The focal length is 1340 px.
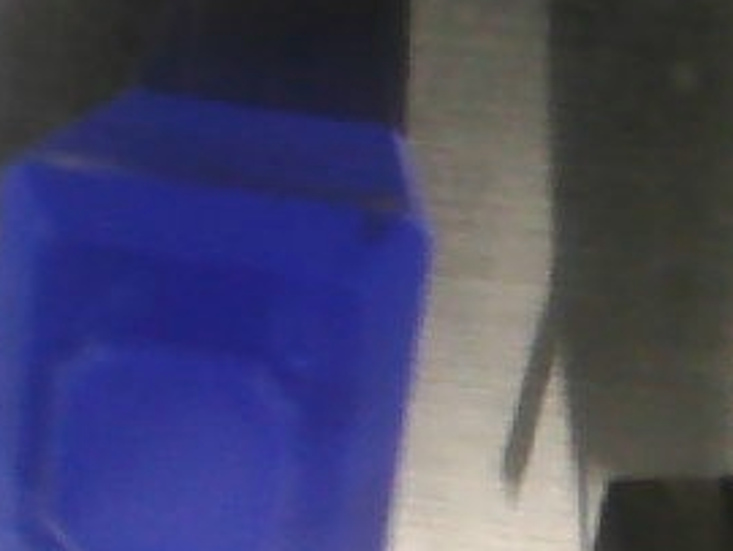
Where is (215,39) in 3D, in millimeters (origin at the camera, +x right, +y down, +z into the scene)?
(-22, -35, 198)

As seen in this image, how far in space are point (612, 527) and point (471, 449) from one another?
0.100 m

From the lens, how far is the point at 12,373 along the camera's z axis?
0.426 feet

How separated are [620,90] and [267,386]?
9.0 cm

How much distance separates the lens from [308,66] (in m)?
0.199

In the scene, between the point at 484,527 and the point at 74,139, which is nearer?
the point at 74,139

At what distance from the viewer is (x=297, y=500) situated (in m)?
0.139

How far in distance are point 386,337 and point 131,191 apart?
30 millimetres

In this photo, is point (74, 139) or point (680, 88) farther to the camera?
point (680, 88)

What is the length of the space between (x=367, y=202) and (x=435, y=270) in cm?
6.9

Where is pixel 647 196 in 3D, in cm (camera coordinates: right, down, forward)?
(4.1, -1.2, 20.4)

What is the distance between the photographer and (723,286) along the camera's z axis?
208 mm

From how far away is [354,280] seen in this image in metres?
0.134

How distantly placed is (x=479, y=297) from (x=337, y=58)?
4.2 centimetres

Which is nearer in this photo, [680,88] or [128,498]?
[128,498]

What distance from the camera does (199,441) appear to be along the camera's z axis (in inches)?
5.32

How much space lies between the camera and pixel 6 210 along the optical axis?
0.127 m

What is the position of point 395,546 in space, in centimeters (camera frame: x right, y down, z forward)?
(0.4, 4.3, 21.7)

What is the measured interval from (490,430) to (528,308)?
0.020 metres

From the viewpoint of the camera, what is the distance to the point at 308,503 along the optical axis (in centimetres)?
13.9

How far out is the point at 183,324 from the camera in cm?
13.1
